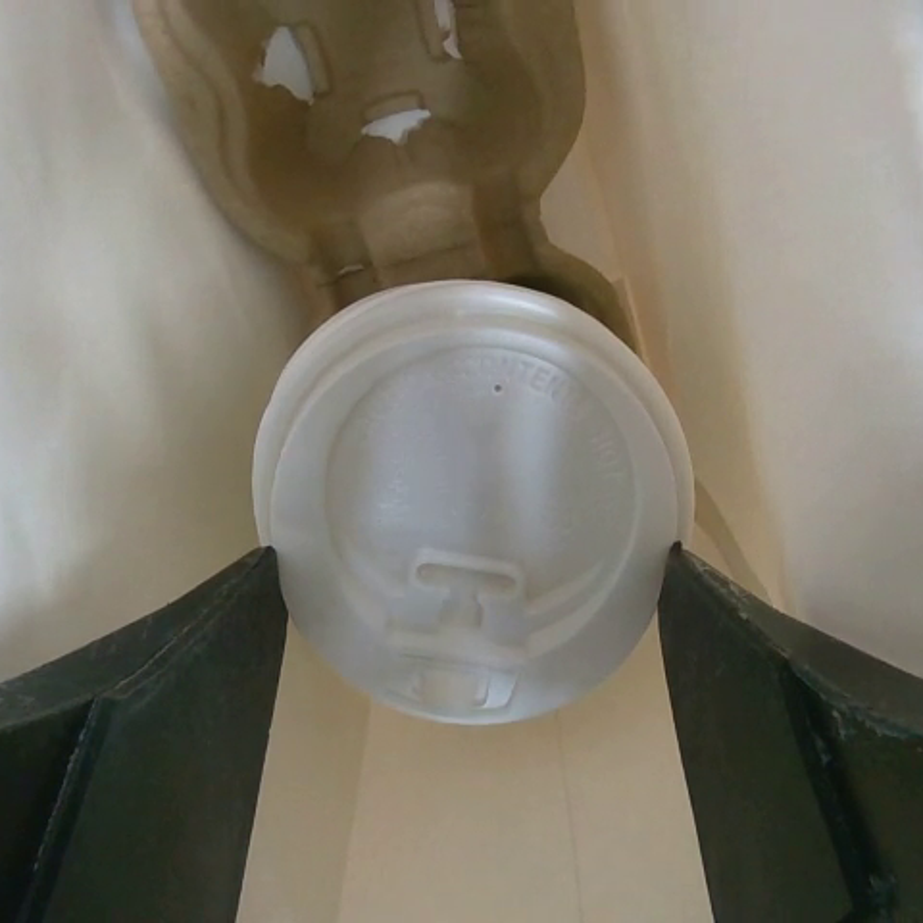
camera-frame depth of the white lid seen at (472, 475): 0.14 m
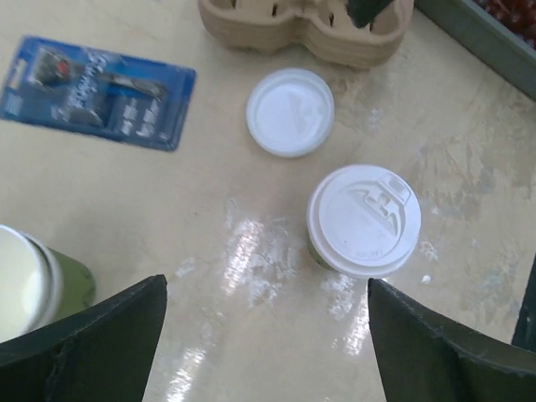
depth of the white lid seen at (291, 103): 0.39 m
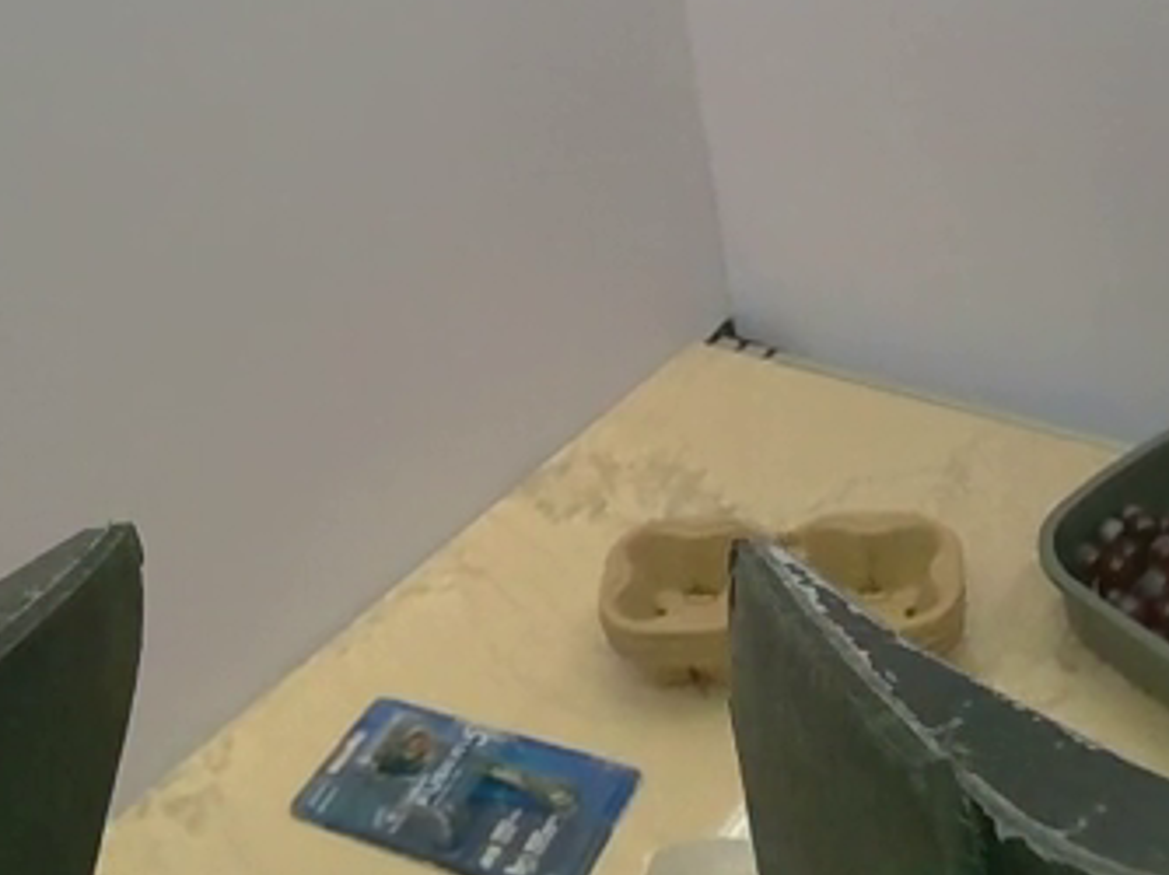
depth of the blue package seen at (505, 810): 0.80 m
